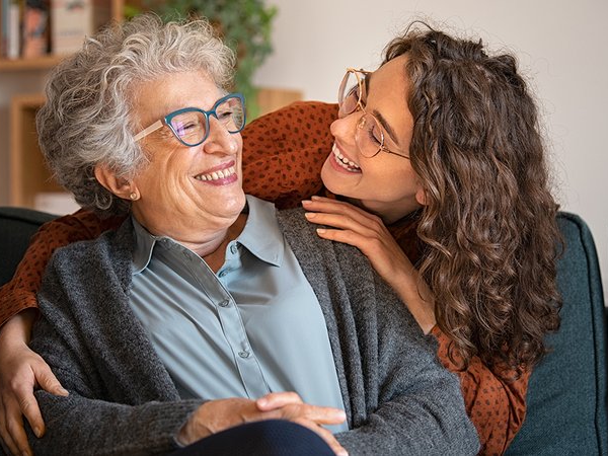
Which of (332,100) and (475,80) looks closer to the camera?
(475,80)

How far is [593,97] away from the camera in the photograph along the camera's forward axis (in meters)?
2.85

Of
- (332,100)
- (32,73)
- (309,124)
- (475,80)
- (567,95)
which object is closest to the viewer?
(475,80)

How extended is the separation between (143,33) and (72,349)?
630mm

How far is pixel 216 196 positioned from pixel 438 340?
0.50 metres

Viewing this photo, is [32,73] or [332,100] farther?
[32,73]

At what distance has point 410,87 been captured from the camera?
1.66 m

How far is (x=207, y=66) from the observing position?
5.79 ft

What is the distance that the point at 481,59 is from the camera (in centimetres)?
170

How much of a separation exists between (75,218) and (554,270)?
1020 mm

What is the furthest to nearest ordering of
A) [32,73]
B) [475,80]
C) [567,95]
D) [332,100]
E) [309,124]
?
[32,73], [332,100], [567,95], [309,124], [475,80]

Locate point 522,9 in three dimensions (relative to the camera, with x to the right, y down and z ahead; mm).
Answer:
(731, -731, 2977)

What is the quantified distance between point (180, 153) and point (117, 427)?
54 centimetres

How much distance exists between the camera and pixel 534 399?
1.82m

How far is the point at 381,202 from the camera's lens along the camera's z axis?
1786 mm

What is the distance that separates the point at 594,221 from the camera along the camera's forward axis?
2868 mm

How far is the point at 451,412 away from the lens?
1562 millimetres

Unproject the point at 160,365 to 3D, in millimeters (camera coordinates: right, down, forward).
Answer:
(-250, 239, 1530)

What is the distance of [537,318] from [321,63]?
6.45 feet

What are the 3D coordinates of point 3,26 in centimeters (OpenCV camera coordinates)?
(-132, -88, 384)

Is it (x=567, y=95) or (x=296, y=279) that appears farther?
(x=567, y=95)

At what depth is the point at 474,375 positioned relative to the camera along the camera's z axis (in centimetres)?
171

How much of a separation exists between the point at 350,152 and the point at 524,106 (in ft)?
1.13
